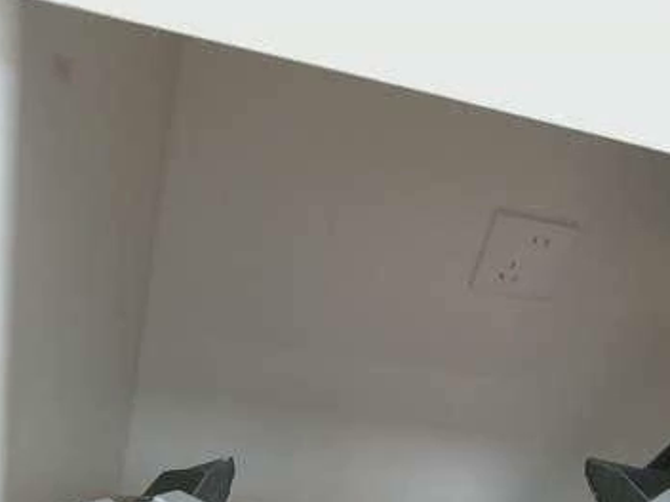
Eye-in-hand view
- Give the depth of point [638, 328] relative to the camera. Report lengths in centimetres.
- 80.5 cm
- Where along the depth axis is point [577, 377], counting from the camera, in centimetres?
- 82.5 cm
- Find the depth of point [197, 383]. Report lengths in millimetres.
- 795 mm
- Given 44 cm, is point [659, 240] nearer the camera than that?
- no
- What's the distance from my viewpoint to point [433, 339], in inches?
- 31.2 in
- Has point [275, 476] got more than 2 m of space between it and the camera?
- no
